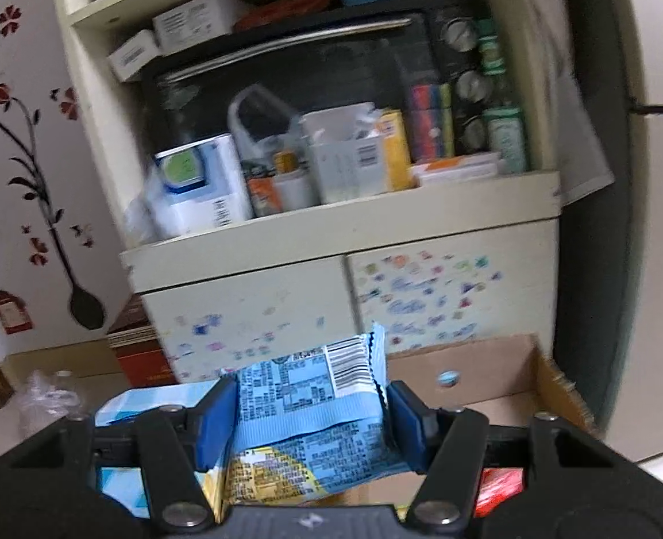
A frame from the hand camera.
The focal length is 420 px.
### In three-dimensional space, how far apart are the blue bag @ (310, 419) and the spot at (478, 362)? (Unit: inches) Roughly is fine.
12 inches.

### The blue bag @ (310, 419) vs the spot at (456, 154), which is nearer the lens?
The blue bag @ (310, 419).

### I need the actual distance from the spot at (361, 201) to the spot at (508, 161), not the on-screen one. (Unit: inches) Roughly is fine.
7 inches.

